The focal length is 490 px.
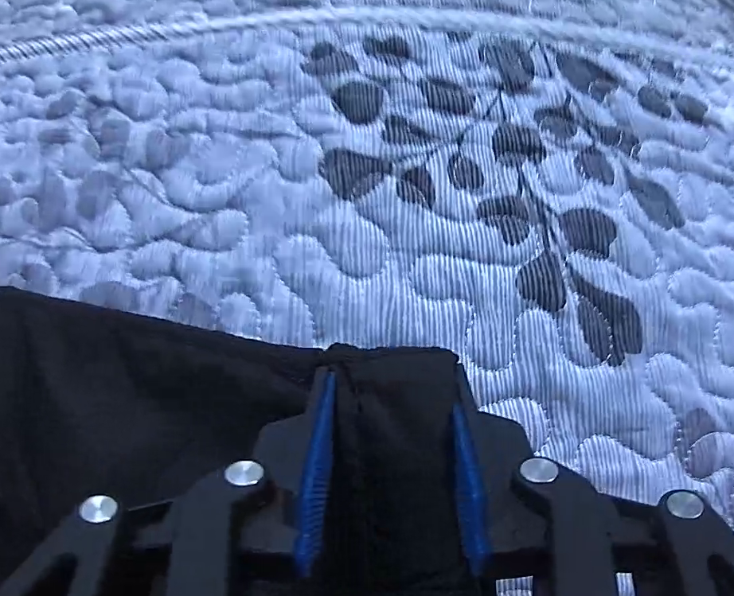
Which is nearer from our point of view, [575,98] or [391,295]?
[391,295]

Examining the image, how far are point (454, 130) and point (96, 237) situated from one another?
0.156m

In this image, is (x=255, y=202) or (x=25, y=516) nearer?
(x=25, y=516)

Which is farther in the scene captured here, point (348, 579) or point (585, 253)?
point (585, 253)

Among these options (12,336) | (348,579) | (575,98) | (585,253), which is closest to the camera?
(348,579)

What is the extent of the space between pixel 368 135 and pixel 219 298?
87mm

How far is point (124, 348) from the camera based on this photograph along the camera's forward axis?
14.2cm

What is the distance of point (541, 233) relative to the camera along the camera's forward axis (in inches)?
6.89

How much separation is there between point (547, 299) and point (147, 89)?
0.202 metres

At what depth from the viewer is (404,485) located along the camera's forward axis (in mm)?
123

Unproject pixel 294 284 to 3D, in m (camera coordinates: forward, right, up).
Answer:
(0.173, -0.026, 0.005)

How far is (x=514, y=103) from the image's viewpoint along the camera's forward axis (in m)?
0.200

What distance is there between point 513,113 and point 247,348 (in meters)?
0.149

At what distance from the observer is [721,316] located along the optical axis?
16.5 cm

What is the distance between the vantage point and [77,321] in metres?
0.144

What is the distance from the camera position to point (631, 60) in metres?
0.205

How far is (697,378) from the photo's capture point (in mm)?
158

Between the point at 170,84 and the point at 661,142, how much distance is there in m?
0.236

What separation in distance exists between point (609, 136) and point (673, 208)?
44 mm

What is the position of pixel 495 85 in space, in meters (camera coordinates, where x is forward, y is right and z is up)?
(0.203, 0.059, 0.097)

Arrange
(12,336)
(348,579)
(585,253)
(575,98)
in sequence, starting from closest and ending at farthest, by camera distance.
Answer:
(348,579) < (12,336) < (585,253) < (575,98)

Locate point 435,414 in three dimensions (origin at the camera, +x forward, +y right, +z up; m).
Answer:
(0.129, 0.018, -0.031)

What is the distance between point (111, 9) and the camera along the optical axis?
22.4cm
